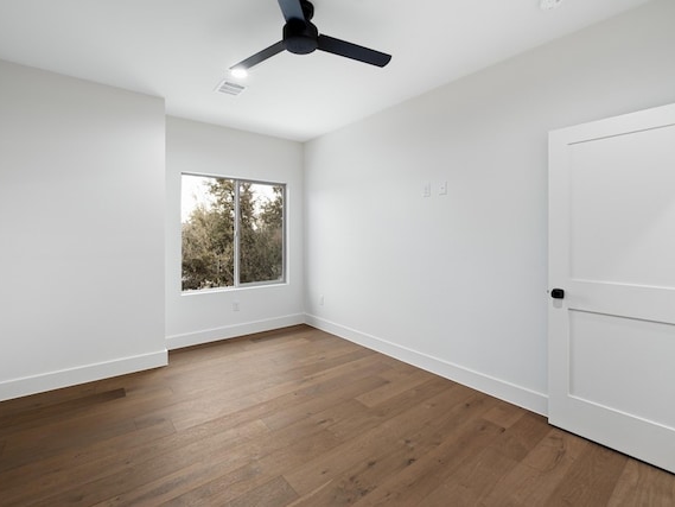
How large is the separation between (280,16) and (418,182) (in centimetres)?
189

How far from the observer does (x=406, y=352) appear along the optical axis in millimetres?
3532

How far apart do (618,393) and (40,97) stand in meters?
4.76

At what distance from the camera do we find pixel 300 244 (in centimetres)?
500

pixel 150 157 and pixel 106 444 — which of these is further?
pixel 150 157

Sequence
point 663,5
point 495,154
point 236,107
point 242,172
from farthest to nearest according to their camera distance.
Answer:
point 242,172, point 236,107, point 495,154, point 663,5

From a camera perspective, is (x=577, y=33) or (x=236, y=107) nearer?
(x=577, y=33)

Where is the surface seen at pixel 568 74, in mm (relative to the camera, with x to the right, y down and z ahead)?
(1594, -1238, 2395)

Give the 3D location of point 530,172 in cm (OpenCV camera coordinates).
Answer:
(145, -61, 259)

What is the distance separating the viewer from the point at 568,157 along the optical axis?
2285 mm

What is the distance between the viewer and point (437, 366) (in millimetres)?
3240

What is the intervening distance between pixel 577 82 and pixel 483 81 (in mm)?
698

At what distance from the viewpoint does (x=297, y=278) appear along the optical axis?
4.96 metres

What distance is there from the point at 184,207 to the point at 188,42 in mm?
2043

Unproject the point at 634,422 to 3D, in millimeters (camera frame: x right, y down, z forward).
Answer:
(1751, 997, 2066)

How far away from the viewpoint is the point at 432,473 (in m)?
1.91

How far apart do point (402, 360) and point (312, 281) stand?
1.83 meters

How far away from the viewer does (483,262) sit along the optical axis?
9.51 ft

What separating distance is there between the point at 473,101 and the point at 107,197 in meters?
3.38

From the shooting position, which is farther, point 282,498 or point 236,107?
point 236,107

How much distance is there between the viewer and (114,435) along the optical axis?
218 cm

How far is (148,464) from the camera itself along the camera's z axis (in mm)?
1898

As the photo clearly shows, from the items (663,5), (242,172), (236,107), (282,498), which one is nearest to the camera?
(282,498)
